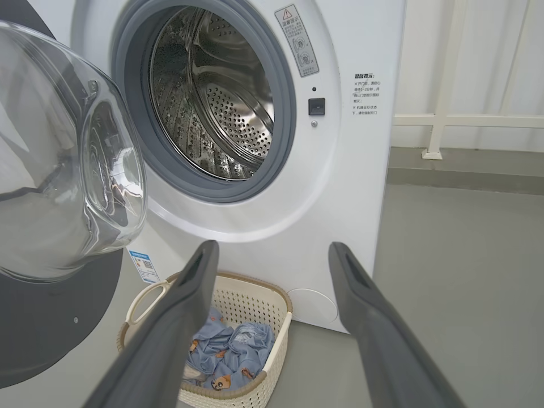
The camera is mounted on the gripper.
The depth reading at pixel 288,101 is 36.6 centimetres.
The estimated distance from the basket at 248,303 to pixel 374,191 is 34.6 centimetres.
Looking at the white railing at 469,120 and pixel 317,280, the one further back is the white railing at 469,120.
